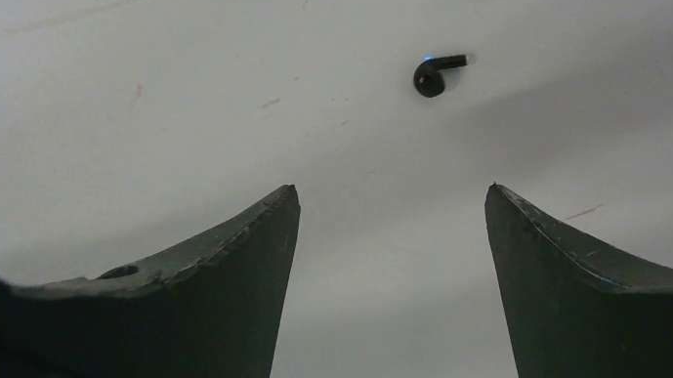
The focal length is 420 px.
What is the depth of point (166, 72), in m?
0.203
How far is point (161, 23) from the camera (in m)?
0.197
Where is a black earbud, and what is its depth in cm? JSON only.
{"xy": [428, 80], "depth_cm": 21.5}
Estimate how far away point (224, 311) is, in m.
0.083
